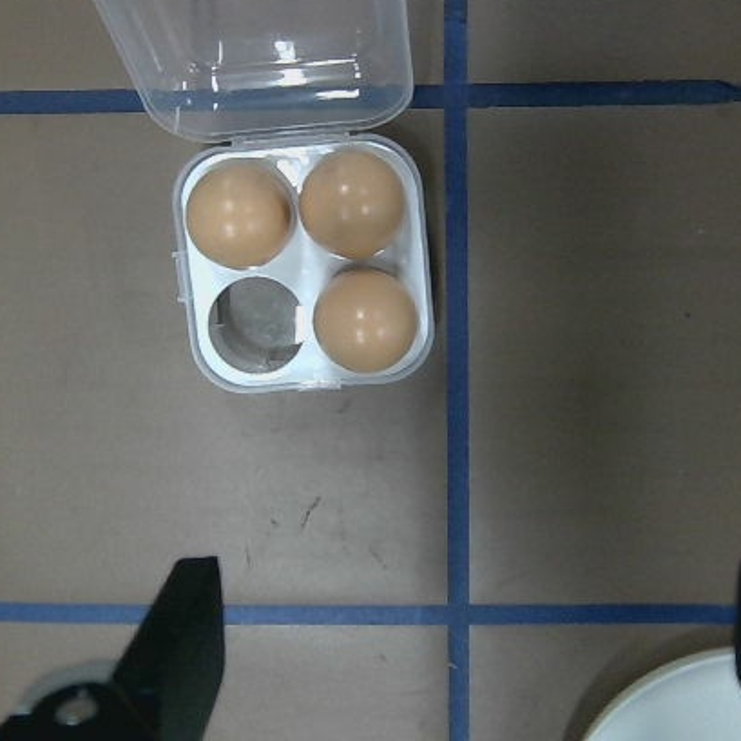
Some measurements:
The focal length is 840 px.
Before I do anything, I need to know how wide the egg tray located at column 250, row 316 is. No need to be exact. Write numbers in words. Four inches
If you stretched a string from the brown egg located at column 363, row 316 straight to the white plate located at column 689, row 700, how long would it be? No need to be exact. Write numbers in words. Ten inches
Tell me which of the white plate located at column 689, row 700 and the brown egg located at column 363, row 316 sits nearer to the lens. The brown egg
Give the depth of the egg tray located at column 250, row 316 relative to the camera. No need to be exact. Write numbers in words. Fourteen inches
